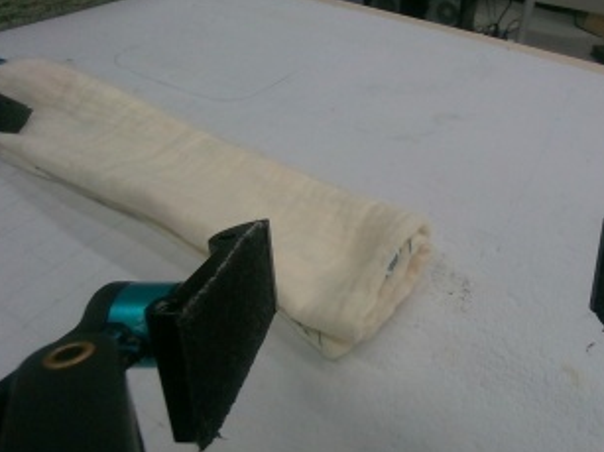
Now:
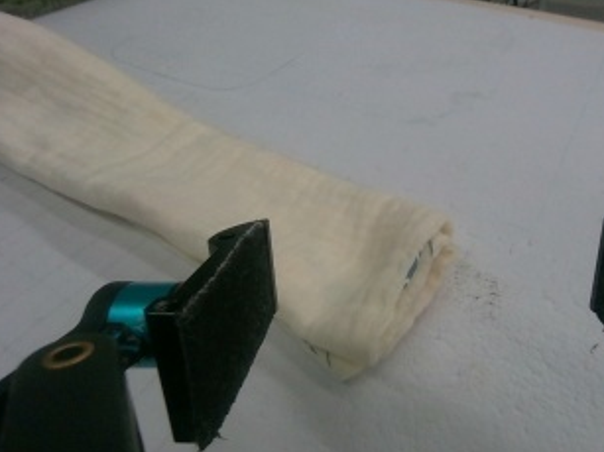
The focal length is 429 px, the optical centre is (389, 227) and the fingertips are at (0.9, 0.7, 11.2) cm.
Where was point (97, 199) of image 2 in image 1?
[112, 191]
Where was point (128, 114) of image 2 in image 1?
[139, 120]
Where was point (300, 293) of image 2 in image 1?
[294, 281]
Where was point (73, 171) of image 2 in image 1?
[91, 165]
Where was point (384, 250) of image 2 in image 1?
[369, 247]
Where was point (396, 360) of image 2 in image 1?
[378, 343]
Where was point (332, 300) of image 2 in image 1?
[323, 288]
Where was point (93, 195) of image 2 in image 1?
[109, 187]
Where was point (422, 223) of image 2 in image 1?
[403, 224]
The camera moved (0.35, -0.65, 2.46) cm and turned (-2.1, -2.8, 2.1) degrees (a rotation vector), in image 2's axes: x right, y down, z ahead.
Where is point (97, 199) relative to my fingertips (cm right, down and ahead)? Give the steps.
In image 1: (112, 191)
Lens distortion: small
Without the rotation = (112, 191) rotated by (2.1, 2.8, -2.1) degrees = (139, 186)
Shift in x = 139 - 97 = 42 px
Pixels from centre = 139 - 389 = -250 px
Depth = (focal length * move right - pixels from centre * move ahead) / shift = (429 * 0.35 - (-250) * 2.46) / 42 = (150.15 - (-615)) / 42 = 765.15 / 42 = 18.2 cm
Right of the camera = (x - centre x) * depth / focal length = (97 - 389) * 18.2 / 429 = -12.4 cm
Down from the camera = (y - centre y) * depth / focal length = (199 - 227) * 18.2 / 429 = -1.2 cm
From the fingertips = (right, down, depth) - fingertips = (-12.4, -1.2, 18.2) - (0.9, 0.7, 11.2) = (-13.3, -1.9, 7.0) cm
Would the fingertips close on that exact spot? no
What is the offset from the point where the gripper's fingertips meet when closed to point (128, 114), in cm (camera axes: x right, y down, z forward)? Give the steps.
In image 1: (139, 120)
Lens distortion: small
Without the rotation = (139, 120) rotated by (2.1, 2.8, -2.1) degrees = (160, 115)
Shift in x = 160 - 128 = 32 px
Pixels from centre = 160 - 389 = -229 px
Depth = (focal length * move right - pixels from centre * move ahead) / shift = (429 * 0.35 - (-229) * 2.46) / 32 = (150.15 - (-563.34)) / 32 = 713.49 / 32 = 22.3 cm
Right of the camera = (x - centre x) * depth / focal length = (128 - 389) * 22.3 / 429 = -13.6 cm
Down from the camera = (y - centre y) * depth / focal length = (114 - 227) * 22.3 / 429 = -5.9 cm
From the fingertips = (right, down, depth) - fingertips = (-13.6, -5.9, 22.3) - (0.9, 0.7, 11.2) = (-14.5, -6.6, 11.1) cm
Would the fingertips close on that exact spot? no
